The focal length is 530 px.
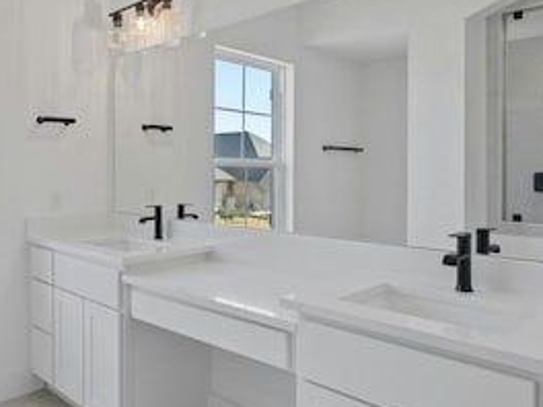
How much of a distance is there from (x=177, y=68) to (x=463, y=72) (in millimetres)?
1470

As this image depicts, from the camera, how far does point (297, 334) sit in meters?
1.65

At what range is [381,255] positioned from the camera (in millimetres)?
2145

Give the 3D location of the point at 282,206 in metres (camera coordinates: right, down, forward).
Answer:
(0.03, 0.01, 2.45)

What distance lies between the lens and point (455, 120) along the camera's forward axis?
6.54 feet

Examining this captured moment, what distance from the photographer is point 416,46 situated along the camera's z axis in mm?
2063

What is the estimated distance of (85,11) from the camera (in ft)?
9.94

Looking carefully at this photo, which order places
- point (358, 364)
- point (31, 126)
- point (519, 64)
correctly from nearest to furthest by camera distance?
point (358, 364) < point (519, 64) < point (31, 126)

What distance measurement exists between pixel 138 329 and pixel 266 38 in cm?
147

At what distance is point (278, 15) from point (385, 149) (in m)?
0.80

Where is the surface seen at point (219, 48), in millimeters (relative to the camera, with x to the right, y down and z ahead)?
(-283, -792, 2641)

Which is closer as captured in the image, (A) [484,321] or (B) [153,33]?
(A) [484,321]

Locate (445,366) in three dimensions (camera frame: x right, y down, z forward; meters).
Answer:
(0.39, 0.38, 1.38)

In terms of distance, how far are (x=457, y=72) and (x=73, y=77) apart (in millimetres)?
2122

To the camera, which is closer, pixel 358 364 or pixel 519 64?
pixel 358 364

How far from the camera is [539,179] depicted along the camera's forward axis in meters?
1.87

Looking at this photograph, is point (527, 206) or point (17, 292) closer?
point (527, 206)

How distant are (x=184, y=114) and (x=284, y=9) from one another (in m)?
0.78

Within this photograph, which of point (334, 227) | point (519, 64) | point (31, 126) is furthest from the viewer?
point (31, 126)

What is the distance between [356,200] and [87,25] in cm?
199

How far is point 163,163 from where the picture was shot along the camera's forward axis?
2.93 m

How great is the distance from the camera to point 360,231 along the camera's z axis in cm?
221

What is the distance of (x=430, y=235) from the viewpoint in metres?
2.04
